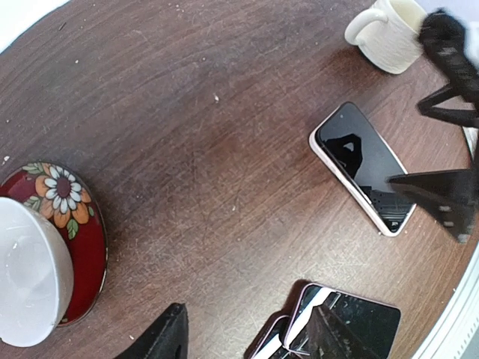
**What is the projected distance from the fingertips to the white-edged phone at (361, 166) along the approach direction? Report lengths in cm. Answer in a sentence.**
Projected onto the approach axis, the distance from the fingertips to the white-edged phone at (361, 166) comes to 17.5 cm.

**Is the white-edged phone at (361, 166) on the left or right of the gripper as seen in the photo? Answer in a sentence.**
To reach the white-edged phone at (361, 166), the hand has to go right.

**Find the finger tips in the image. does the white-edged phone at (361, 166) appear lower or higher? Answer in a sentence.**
In the image, the white-edged phone at (361, 166) appears higher than the finger tips.

